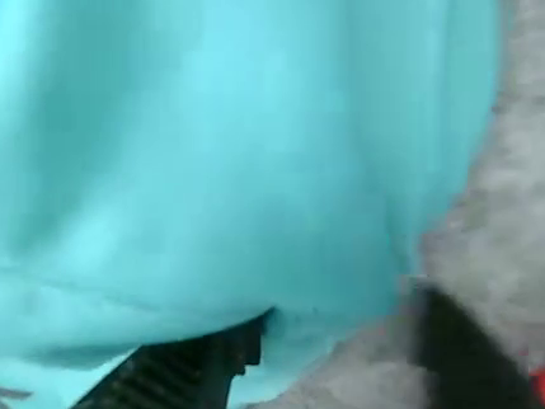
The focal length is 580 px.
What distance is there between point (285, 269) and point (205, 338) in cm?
2.1

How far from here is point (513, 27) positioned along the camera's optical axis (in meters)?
0.12

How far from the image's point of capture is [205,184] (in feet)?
0.37

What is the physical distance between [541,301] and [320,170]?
0.07m

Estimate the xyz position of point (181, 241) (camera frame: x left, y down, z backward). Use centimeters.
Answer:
(1.8, 0.7, -11.4)

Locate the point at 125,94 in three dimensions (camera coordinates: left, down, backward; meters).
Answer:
(0.027, -0.020, -0.110)

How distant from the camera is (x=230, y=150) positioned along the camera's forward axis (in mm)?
112

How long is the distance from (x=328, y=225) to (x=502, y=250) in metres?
0.05

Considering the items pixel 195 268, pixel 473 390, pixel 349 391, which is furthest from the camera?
pixel 349 391

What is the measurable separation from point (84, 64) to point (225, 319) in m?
0.06

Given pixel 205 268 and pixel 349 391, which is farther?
pixel 349 391

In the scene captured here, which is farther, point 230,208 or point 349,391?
point 349,391

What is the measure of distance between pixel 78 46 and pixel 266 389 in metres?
0.09

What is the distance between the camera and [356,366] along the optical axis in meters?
0.16

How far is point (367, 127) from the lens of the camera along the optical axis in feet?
0.37

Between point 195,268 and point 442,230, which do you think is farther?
point 442,230

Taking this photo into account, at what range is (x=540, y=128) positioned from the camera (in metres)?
0.12

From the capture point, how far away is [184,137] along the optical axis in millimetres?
111

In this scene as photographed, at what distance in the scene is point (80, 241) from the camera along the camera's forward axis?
0.376 ft

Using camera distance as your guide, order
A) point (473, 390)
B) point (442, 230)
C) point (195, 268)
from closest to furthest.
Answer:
point (473, 390)
point (195, 268)
point (442, 230)

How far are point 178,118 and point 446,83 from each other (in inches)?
2.09

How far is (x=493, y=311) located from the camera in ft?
0.48

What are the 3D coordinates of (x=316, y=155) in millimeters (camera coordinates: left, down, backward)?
(-9, -10, -113)
